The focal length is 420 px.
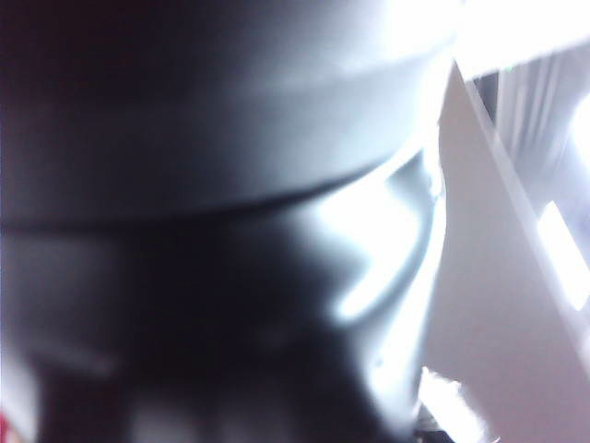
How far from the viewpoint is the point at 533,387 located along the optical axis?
0.469 metres

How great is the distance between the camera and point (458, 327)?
1.705ft

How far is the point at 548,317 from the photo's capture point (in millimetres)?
482

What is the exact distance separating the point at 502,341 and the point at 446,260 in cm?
11.4

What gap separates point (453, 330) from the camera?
20.49 inches

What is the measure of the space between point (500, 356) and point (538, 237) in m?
0.147

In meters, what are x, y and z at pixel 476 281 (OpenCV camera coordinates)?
(0.219, 0.076, 0.525)

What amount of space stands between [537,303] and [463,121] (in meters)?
0.245

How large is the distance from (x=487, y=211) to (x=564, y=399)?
0.224m

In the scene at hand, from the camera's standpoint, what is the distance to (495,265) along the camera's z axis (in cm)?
51.6

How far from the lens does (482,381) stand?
1.610 ft

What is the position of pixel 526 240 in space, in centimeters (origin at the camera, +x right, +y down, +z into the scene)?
(27.1, 2.4, 50.4)

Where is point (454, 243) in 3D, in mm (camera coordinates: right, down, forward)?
(199, 30, 544)

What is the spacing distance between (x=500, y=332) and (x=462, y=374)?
6.7 centimetres

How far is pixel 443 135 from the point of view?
57.4cm

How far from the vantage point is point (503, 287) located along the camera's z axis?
508mm

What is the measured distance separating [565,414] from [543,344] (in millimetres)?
74

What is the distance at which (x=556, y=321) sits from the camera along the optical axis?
1.565ft
